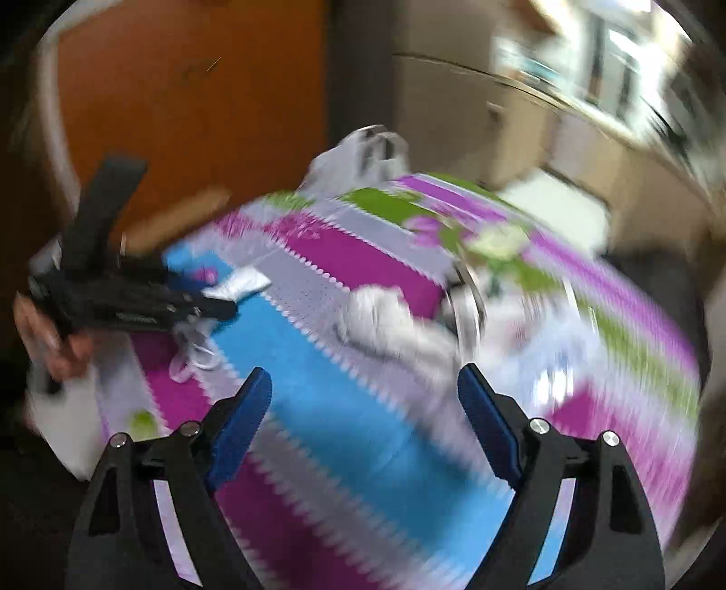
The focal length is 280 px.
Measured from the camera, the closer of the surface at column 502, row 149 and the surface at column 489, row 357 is the surface at column 489, row 357.
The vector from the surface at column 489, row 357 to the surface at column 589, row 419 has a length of 0.115 metres.
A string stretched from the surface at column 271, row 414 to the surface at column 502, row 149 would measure 1.792 metres.
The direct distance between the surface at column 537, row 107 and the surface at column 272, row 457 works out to 2.323 metres.
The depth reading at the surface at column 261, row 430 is 0.157 metres.
